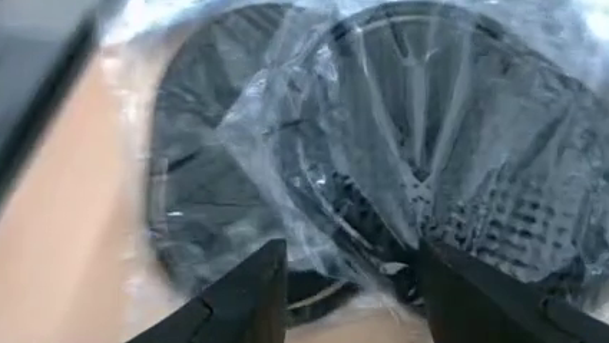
**Does the spot at (573, 94) lie farther from the camera than the spot at (70, 220)? Answer yes or no.**
no

**Less than 70 millimetres between the lens and the spot at (207, 154)? Answer yes or no.**
no

**From where this photo was taken, how far away is the spot at (328, 160)?**
Estimated at 126 millimetres.

**How far does the spot at (30, 213) lie from the point of view of this shot?**
That's 159 millimetres.

**depth of the spot at (141, 50)**
About 188 millimetres.

**How far from the camera would you say the spot at (305, 40) is?**
142 millimetres.

